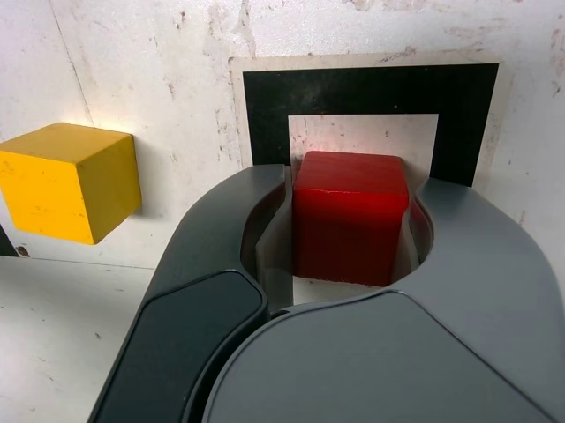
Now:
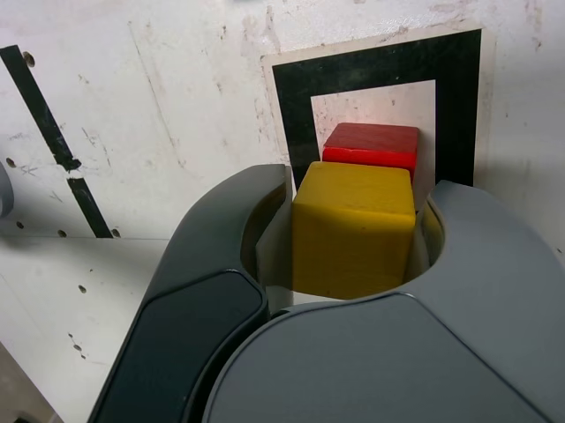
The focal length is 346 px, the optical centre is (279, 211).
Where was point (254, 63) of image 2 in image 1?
[220, 64]
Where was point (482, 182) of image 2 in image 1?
hidden
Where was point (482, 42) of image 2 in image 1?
[497, 79]
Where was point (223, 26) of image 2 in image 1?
[182, 12]
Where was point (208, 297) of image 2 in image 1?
on the gripper
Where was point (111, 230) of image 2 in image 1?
[16, 247]
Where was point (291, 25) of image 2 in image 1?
[273, 25]
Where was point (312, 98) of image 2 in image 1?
[290, 117]
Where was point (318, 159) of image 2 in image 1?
hidden
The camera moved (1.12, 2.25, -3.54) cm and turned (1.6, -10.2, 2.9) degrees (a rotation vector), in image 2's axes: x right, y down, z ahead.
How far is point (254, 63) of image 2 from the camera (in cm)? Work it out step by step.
Same point in image 1: (220, 64)
Lens distortion: small
With the camera's turn undone = (220, 64) rotated by (-1.6, 10.2, -2.9) degrees = (276, 79)
Shift in x = 276 - 254 = 22 px
Pixels from centre = 276 - 279 = -3 px
Depth = (focal length * move right - pixels from centre * move ahead) / shift = (346 * 1.12 - (-3) * (-3.54)) / 22 = (387.52 - 10.62) / 22 = 376.9 / 22 = 17.1 cm
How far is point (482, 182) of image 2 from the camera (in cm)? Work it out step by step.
Same point in image 1: hidden, so can't triangulate
Depth by eye ≈ 17.2 cm
